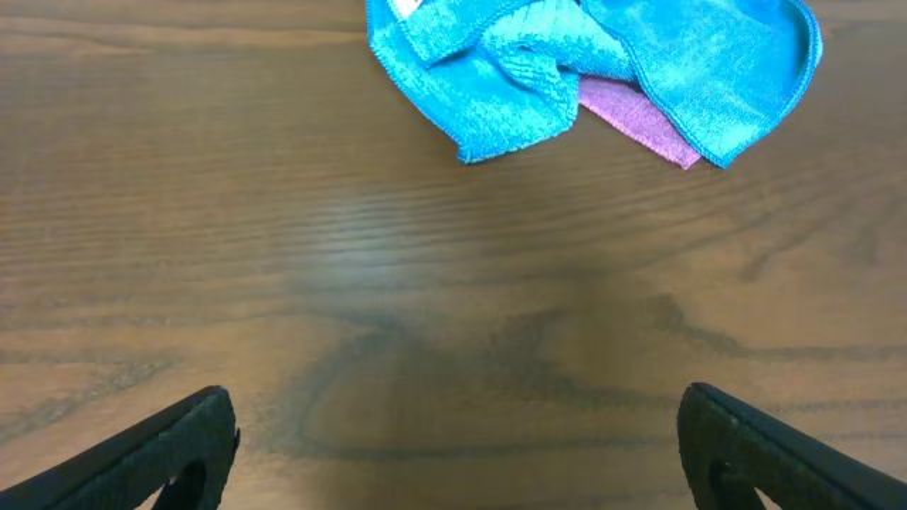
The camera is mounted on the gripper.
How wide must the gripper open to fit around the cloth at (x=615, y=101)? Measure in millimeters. About 23 mm.
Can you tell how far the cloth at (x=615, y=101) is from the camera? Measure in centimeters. About 26.4 cm.
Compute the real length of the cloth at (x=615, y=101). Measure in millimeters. About 80 mm.
